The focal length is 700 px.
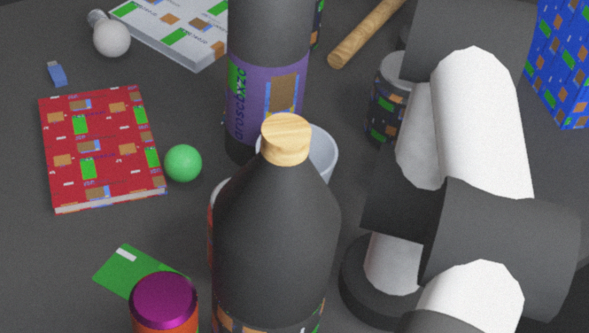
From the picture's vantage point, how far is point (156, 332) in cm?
52.1

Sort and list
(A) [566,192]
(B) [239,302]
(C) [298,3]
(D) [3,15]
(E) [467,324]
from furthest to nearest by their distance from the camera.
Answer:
(D) [3,15] → (A) [566,192] → (C) [298,3] → (B) [239,302] → (E) [467,324]

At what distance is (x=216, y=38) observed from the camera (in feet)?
3.119

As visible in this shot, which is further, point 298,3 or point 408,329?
point 298,3

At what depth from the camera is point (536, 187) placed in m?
0.837

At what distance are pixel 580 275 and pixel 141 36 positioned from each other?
1.222 metres

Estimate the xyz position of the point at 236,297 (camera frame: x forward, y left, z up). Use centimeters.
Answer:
(48.2, 4.0, -9.1)

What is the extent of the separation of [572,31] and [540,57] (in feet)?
0.251

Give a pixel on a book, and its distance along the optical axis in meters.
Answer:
[184,12], 0.985 meters

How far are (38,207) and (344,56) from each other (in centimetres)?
44.4

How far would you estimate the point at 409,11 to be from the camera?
3.503 feet

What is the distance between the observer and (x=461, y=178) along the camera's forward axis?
476mm

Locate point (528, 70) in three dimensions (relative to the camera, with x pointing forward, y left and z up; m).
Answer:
(0.972, -0.322, 0.133)

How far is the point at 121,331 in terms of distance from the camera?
65.6 centimetres

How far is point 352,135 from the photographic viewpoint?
0.869m

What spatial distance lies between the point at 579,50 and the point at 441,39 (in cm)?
42.1

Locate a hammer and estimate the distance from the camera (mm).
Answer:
(376, 13), 1012 mm

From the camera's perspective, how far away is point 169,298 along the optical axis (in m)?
0.533

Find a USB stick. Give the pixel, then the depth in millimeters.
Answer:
(57, 73), 885 millimeters
